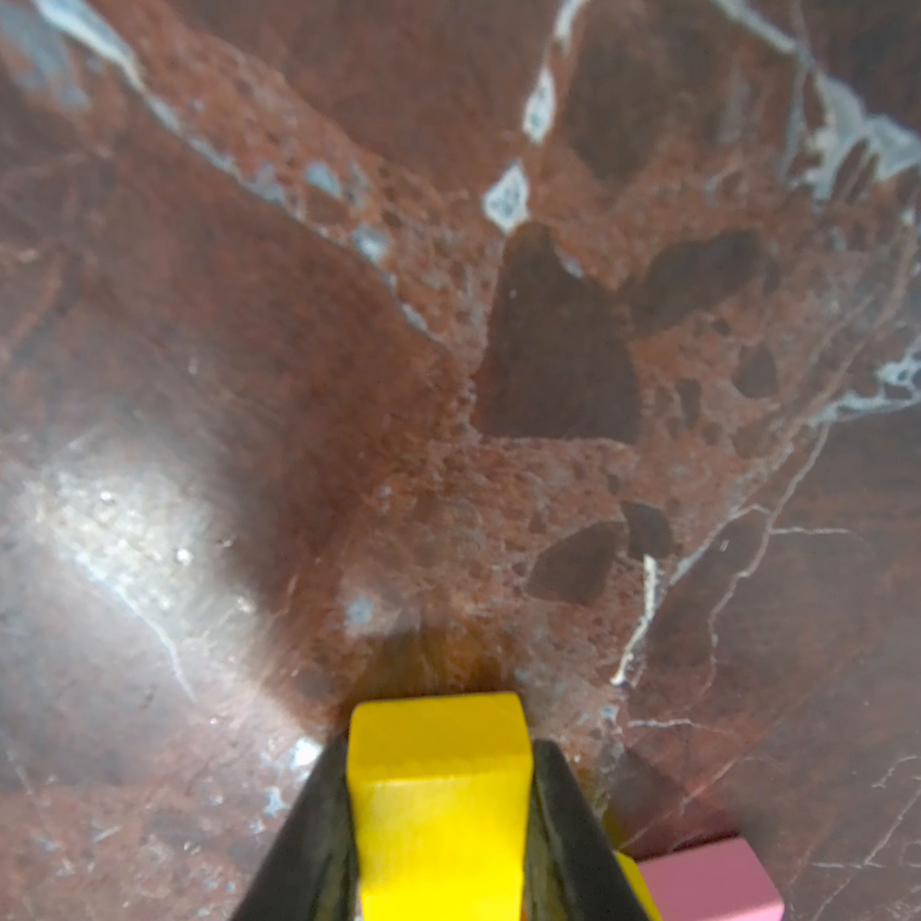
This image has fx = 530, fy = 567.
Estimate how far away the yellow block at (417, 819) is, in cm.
8.2
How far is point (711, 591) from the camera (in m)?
0.10
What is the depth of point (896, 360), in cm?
8.3
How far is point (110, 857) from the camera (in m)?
0.10
